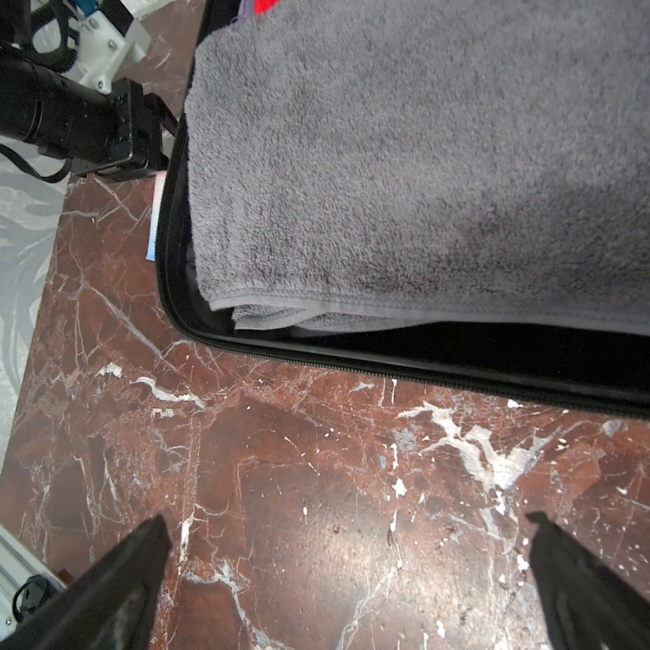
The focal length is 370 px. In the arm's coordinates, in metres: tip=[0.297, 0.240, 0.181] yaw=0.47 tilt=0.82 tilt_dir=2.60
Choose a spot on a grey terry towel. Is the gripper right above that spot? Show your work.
Grey terry towel: at (578, 163)
Going straight down, the gripper lands at: (468, 457)
Error right in the image ≈ 0.070 m
Error up in the image ≈ 0.118 m
Image right, in the arm's axes = (cos(yaw), sin(yaw)) = (cos(0.47), sin(0.47)) = (0.892, 0.453)
Image up, in the arm's axes = (-sin(yaw), cos(yaw)) = (-0.453, 0.892)
Move = error right · image right + error up · image up = 0.070 · (0.892, 0.453) + 0.118 · (-0.453, 0.892) = (0.009, 0.137) m
Goal = tip + move = (0.297, 0.240) + (0.009, 0.137) = (0.306, 0.377) m
Length of the move = √(0.009² + 0.137²) = 0.137 m
Lined up (within 0.02 m)? 0.137 ≥ 0.02, so no
